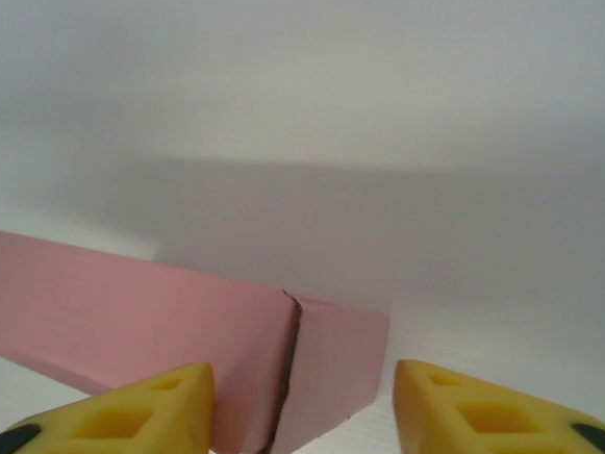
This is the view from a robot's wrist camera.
d(point 439,396, point 300,149) (cm): 18
d(point 131,377, point 597,186) (cm): 19
d(point 494,167, point 122,1) (cm): 32
depth to point 300,149 (cm): 23
point 122,1 distance from viewpoint (cm): 33
point 597,186 distance from lens (cm): 16
point 494,167 camera range (cm): 18
point 131,377 depth value (cm): 11
